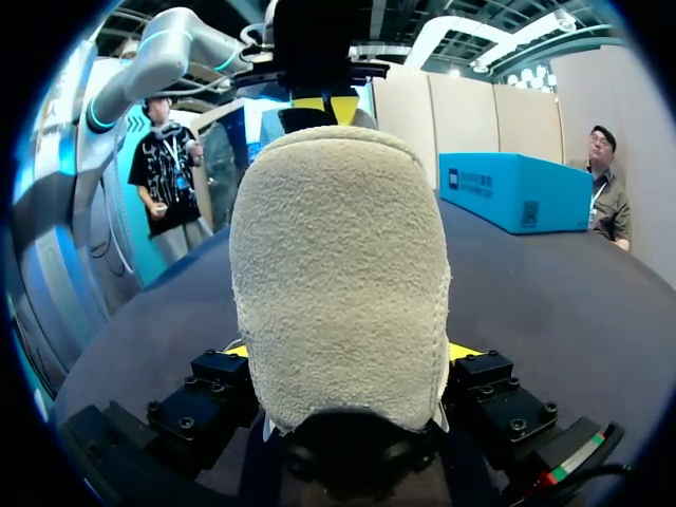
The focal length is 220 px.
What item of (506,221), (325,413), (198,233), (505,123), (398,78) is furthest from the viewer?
(505,123)

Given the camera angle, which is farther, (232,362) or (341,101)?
(341,101)

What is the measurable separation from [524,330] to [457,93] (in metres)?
2.481

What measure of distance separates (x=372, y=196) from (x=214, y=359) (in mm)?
82

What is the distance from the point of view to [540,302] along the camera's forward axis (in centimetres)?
15.5

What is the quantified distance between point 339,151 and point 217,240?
49.9cm

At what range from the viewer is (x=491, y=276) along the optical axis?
0.210 metres

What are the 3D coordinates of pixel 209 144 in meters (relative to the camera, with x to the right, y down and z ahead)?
(-1.586, -1.280, 1.842)

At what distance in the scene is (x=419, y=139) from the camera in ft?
5.933

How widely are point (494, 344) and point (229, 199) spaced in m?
2.488

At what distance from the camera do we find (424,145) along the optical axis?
184.4cm

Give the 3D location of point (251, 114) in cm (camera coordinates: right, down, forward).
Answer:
(-83.9, -120.5, 142.0)

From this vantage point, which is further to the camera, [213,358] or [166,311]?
[166,311]

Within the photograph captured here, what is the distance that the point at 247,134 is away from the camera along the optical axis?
149.8cm

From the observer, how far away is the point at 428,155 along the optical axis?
6.208 ft

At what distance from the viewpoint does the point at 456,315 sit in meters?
0.166

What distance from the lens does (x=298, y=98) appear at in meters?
0.114

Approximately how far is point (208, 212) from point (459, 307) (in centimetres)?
261.1

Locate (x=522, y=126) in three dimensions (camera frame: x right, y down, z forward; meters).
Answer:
(1.794, -1.416, 1.517)

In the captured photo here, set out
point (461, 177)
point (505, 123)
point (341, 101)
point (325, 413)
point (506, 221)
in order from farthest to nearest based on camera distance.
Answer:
point (505, 123) > point (461, 177) > point (506, 221) > point (341, 101) > point (325, 413)

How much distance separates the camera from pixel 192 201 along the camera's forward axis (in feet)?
3.527

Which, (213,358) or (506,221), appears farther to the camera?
(506,221)

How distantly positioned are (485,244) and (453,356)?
26.4 cm
